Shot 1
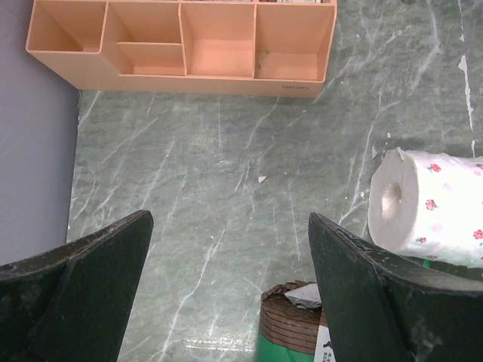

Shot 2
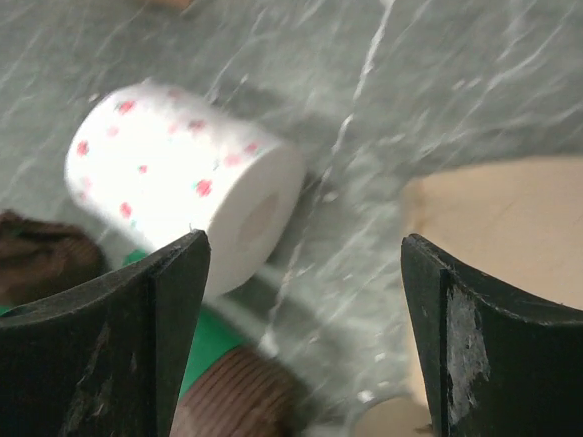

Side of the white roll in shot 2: left.
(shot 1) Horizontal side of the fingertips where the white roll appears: right
